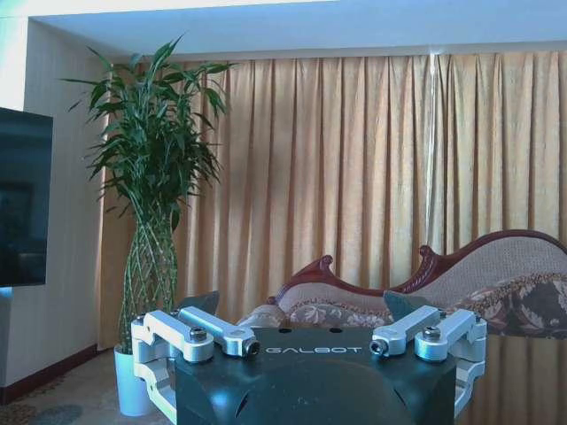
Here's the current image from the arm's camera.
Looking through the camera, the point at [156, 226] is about 201.5 cm away.
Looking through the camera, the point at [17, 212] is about 182.3 cm away.
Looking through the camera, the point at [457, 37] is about 222.1 cm away.
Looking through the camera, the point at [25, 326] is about 210.6 cm away.
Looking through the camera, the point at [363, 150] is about 256.4 cm away.
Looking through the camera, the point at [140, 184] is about 195.3 cm away.
